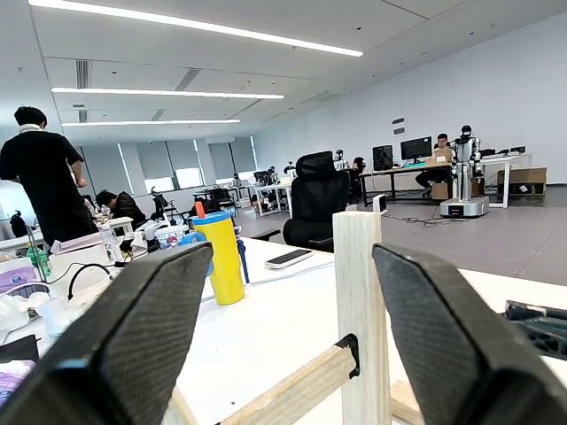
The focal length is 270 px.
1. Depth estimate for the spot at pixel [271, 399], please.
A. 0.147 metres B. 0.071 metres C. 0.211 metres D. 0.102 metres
A.
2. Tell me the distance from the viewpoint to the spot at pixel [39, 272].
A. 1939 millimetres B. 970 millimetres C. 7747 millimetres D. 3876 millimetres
B.
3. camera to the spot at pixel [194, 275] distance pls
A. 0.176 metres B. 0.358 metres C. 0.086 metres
C.
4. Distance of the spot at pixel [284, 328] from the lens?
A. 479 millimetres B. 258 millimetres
A.
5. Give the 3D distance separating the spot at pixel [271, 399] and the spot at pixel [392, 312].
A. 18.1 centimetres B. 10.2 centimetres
B.
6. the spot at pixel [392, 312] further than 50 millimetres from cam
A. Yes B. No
A.
